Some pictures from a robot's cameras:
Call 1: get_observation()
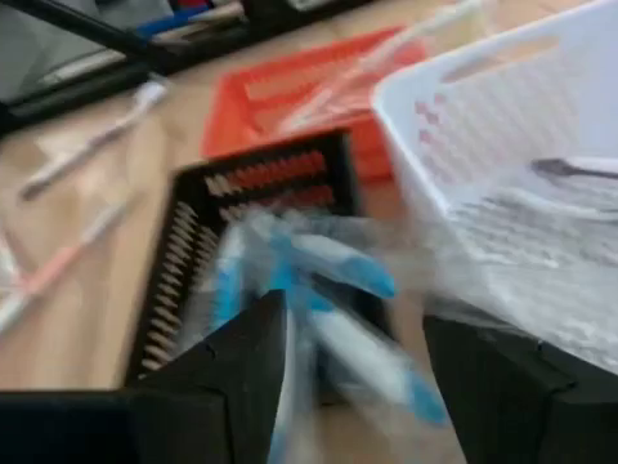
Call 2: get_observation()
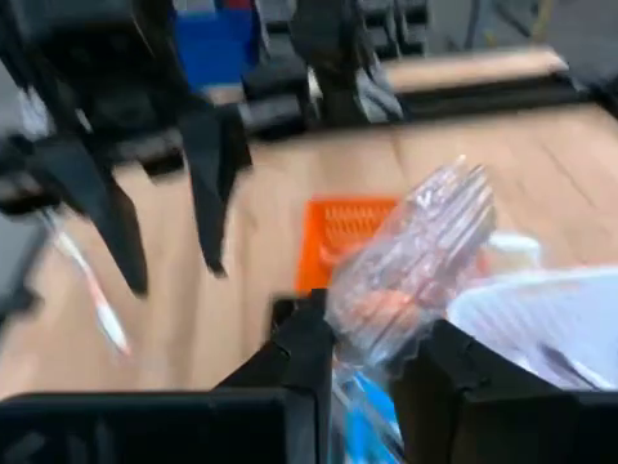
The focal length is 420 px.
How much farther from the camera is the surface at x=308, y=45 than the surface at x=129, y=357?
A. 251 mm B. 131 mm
B. 131 mm
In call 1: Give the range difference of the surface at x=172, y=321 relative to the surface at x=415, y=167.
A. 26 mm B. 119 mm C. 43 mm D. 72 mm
C. 43 mm
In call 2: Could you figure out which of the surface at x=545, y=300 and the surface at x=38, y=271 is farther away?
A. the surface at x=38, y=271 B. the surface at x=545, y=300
A. the surface at x=38, y=271
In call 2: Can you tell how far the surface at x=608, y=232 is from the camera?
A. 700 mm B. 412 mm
B. 412 mm
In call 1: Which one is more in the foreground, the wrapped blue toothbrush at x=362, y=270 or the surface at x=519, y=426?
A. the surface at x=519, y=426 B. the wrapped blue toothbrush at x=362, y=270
A. the surface at x=519, y=426
